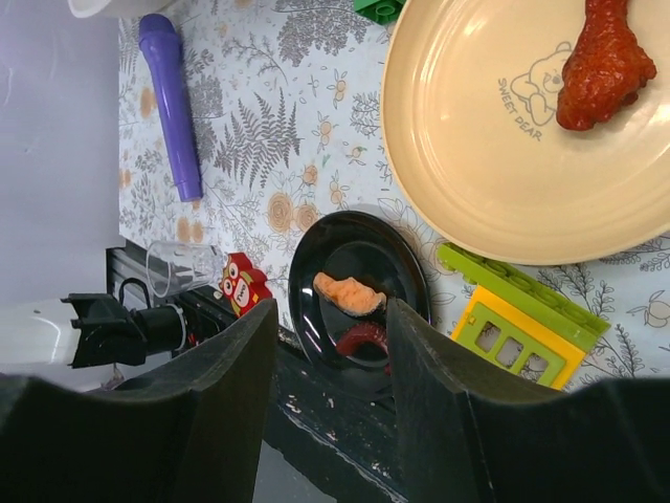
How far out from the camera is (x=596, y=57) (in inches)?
7.42

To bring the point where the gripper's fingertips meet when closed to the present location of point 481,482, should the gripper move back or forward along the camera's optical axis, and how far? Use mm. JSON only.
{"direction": "back", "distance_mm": 90}

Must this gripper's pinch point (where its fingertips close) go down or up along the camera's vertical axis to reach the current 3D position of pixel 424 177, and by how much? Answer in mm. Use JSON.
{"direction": "up", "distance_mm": 71}

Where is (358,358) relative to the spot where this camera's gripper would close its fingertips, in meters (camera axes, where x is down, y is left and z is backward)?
(0.064, -0.020, -0.182)

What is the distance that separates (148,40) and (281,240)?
31.2cm

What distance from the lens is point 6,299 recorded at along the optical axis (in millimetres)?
674

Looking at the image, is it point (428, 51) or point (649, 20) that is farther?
point (428, 51)

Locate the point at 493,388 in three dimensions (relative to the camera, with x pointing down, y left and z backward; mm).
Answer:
(23, -27, -70)

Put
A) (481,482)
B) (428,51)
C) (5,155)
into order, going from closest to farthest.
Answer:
(481,482) < (428,51) < (5,155)

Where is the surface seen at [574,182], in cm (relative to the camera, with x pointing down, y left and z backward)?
(-4.0, -12.9, -22.0)

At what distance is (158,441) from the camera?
52mm

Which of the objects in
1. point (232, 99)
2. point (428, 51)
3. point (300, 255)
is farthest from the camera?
point (232, 99)

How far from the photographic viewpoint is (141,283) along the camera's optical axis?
2.234ft

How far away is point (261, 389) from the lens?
11.4 centimetres

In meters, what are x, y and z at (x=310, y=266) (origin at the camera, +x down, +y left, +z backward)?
(0.009, 0.022, -0.362)

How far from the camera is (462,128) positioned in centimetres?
26.2

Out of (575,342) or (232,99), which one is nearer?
(575,342)

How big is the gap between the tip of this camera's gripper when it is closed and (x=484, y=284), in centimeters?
11.9

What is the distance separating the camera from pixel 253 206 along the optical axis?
0.440 m

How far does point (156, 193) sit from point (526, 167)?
0.537 m

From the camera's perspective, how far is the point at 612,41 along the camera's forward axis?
0.185 m

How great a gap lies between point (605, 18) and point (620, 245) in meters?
0.106

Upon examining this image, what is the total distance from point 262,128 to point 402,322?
34.9 centimetres

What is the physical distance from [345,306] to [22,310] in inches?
13.94

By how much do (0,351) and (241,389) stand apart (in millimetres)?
456

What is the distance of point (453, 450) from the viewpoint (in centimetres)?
6.4

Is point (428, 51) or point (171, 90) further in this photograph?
point (171, 90)
